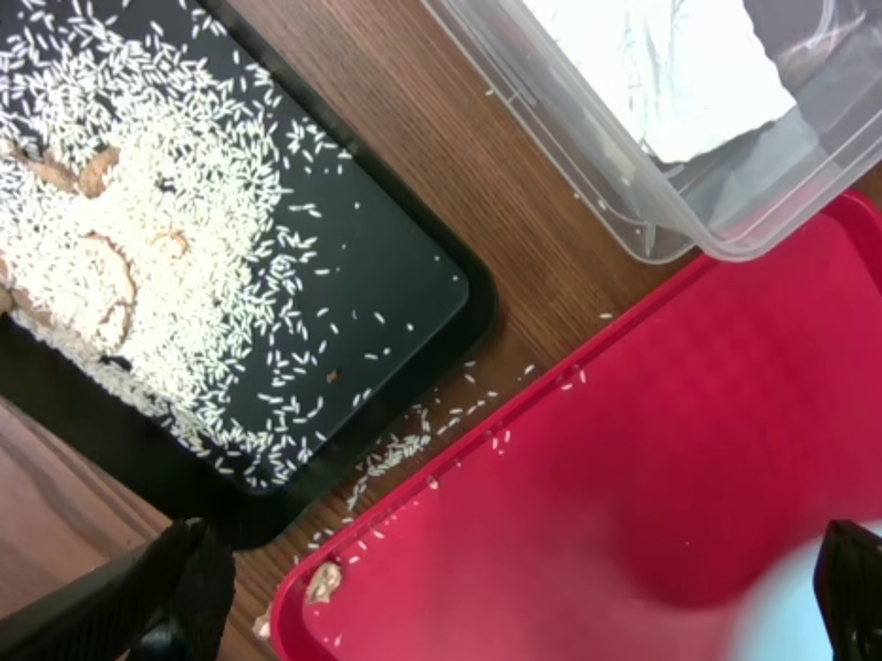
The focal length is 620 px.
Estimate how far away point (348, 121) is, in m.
0.295
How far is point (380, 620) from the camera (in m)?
0.356
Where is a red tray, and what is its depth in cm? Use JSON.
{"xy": [769, 416], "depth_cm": 36.7}
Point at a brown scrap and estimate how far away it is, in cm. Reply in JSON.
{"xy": [104, 161], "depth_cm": 27.9}
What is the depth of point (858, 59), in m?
0.318
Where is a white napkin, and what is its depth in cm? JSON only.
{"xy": [663, 50], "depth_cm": 29.3}
